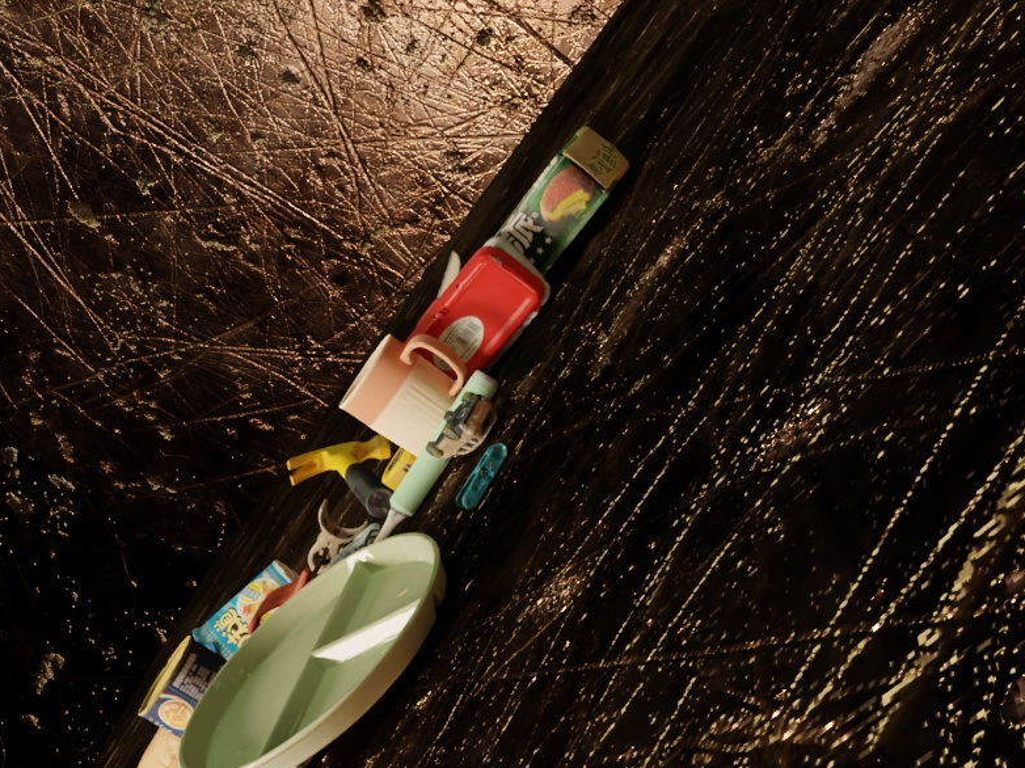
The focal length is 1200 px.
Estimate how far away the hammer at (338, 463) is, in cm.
133.0
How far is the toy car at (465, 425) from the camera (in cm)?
101.1
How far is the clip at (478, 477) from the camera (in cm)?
87.8
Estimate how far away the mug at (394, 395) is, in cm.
112.0
